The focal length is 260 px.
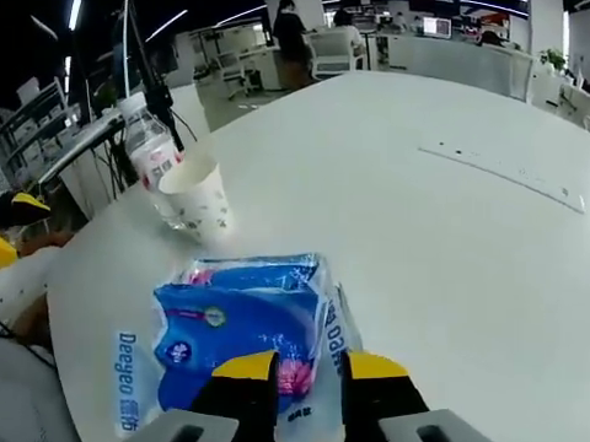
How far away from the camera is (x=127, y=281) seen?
25.9cm

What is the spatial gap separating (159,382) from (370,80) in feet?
2.995

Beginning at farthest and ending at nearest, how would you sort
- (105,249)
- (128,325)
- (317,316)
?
(105,249) → (128,325) → (317,316)

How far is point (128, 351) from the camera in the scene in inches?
6.61

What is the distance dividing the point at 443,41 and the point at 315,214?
0.998 m

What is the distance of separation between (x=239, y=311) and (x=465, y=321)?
0.571 feet

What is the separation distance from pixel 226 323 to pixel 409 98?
25.14 inches

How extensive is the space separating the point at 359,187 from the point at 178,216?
0.684 feet

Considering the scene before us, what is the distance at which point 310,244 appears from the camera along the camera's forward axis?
0.825 feet

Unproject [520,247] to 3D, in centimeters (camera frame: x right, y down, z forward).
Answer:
(23.2, 2.3, 19.1)

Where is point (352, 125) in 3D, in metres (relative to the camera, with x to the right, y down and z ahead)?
(0.105, -0.179, 0.455)

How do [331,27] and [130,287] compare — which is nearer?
[130,287]

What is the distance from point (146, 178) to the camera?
25.3 centimetres

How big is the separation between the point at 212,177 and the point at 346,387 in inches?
8.16

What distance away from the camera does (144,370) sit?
0.162 meters

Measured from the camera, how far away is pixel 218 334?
17.3 centimetres

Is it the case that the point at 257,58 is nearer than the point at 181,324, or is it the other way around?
the point at 181,324

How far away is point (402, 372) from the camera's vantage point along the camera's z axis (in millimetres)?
79

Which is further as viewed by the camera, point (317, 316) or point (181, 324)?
point (181, 324)

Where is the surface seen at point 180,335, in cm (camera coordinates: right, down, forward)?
(-9.1, 8.9, 17.5)

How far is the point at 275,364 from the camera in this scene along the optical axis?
0.089 meters

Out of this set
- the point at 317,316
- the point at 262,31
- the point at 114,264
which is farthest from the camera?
the point at 262,31

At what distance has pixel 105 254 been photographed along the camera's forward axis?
0.308 m
